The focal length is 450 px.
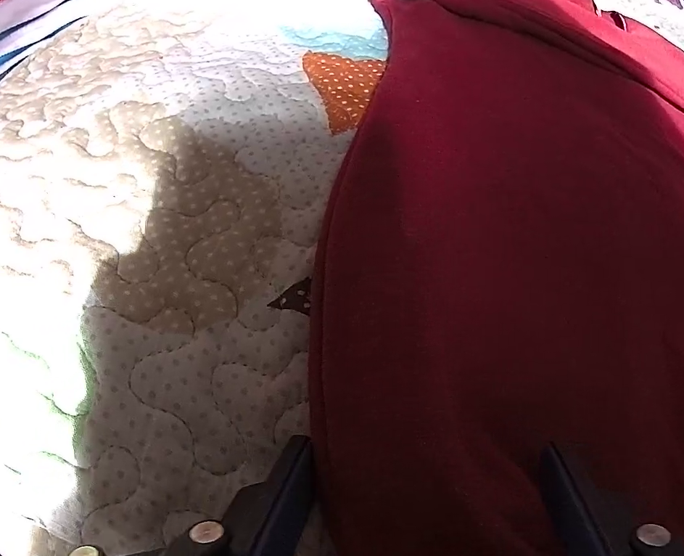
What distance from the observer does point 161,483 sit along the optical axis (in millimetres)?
106

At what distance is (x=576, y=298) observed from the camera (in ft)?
0.465

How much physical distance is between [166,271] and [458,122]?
0.444 ft

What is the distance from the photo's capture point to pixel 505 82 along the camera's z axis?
0.218m

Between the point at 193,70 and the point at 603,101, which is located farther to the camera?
the point at 603,101

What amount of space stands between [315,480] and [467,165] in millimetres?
131

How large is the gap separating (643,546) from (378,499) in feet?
0.215

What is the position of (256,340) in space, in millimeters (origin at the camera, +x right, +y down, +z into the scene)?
(-26, 18, 134)

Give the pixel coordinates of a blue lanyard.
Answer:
(14, 48)

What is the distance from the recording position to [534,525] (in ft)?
0.319

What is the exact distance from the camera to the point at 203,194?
6.27 inches

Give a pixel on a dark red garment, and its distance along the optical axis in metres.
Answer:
[550, 274], 0.147 metres

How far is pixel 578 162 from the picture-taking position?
0.601ft

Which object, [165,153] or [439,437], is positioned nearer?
[439,437]

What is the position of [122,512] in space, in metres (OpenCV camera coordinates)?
(-0.063, 0.059, 0.099)

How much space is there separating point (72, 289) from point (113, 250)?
0.79 inches

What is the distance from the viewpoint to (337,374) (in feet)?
0.393

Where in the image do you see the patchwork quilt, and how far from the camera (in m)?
[159, 244], 0.145 m

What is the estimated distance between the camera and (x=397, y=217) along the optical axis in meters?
0.149

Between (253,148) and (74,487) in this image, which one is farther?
(253,148)
